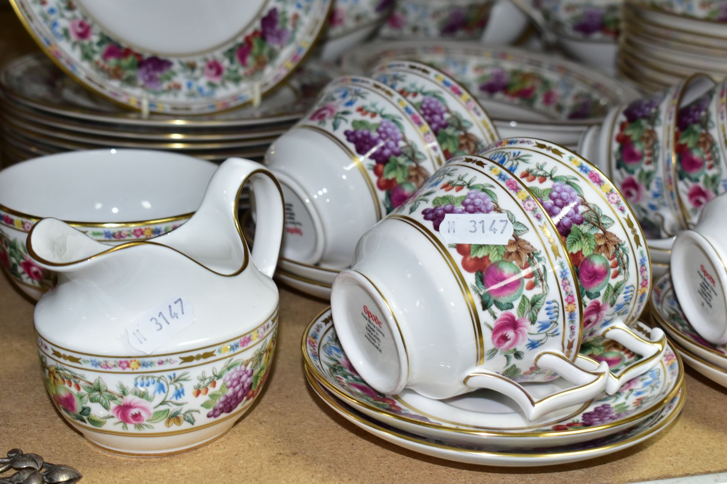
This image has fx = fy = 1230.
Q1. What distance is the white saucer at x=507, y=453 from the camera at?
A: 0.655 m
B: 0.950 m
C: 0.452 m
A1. C

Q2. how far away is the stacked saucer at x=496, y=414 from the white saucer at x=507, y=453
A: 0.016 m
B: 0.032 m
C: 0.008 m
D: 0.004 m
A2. B

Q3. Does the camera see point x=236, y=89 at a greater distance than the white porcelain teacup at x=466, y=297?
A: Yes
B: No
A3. A

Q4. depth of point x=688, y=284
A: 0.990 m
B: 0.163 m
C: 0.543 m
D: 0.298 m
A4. C

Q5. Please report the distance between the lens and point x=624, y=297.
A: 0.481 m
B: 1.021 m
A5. A

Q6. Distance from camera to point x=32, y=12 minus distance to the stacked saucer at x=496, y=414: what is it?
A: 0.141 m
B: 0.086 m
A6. A

